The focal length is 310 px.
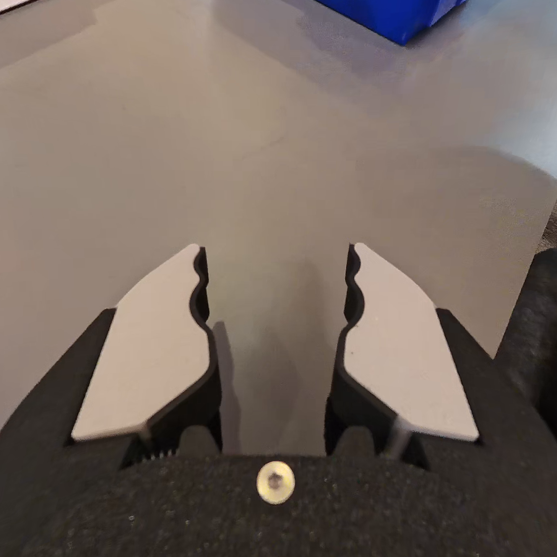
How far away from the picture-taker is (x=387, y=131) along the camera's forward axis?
0.829 feet

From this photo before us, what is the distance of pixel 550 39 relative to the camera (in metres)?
0.33

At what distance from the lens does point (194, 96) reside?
0.822ft

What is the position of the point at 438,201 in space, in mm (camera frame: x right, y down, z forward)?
(119, -58, 227)

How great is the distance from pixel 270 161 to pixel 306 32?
17.8cm

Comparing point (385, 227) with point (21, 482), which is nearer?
point (21, 482)

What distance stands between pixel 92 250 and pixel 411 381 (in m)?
0.19

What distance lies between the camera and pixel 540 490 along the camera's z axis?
0.05 metres

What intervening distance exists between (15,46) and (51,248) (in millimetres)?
212

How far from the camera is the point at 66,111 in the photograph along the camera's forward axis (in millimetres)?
233

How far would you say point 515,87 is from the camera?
29.1 cm

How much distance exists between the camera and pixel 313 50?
290 millimetres

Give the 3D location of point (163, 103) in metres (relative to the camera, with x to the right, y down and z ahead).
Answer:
(-0.093, -0.142, 0.245)

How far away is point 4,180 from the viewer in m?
0.20

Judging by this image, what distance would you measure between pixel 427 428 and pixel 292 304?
127 millimetres

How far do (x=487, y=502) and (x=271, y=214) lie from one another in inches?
7.19

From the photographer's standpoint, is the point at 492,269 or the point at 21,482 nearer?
the point at 21,482

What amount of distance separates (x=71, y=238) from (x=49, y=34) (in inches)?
8.70

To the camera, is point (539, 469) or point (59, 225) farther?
point (59, 225)

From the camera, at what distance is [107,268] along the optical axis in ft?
0.61

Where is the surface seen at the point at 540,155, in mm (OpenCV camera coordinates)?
(222, -105, 255)
